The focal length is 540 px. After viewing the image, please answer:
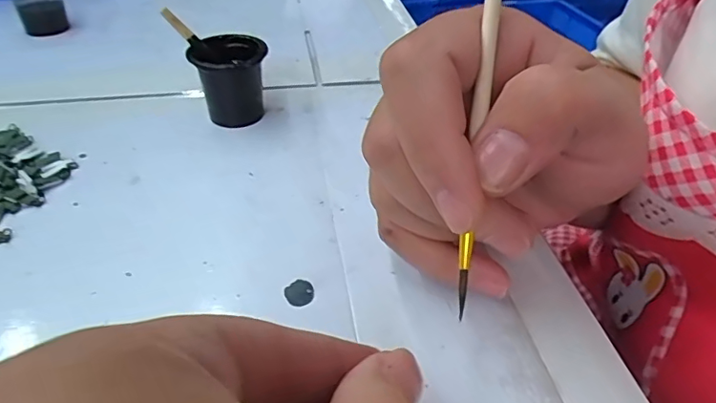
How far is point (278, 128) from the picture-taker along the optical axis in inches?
10.68

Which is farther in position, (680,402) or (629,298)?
(629,298)

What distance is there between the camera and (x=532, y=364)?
16.4 centimetres

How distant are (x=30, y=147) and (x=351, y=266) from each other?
163 mm

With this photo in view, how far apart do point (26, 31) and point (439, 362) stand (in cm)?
33.5

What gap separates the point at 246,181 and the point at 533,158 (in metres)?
0.135

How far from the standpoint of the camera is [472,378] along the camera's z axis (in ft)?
0.526

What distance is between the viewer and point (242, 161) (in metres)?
0.245

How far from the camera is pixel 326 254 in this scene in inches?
7.85

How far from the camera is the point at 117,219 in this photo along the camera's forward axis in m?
0.214

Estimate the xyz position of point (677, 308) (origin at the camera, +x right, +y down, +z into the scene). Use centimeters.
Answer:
(13.3, 4.5, 22.5)

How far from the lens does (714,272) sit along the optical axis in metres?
0.204

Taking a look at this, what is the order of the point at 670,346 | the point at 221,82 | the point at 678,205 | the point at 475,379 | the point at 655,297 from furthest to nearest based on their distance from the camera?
the point at 221,82
the point at 655,297
the point at 670,346
the point at 678,205
the point at 475,379

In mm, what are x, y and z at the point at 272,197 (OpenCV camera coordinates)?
(-36, -2, 226)

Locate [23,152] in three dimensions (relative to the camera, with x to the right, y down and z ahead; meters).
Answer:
(-0.151, -0.022, 0.242)

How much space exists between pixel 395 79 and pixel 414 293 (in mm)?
80

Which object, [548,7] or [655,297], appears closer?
[655,297]

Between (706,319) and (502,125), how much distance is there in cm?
13.4

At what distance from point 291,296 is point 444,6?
4.162ft

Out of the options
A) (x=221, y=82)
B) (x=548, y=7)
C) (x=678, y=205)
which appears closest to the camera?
(x=678, y=205)

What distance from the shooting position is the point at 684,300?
0.735 ft

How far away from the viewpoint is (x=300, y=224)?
0.213m

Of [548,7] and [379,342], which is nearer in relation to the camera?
[379,342]
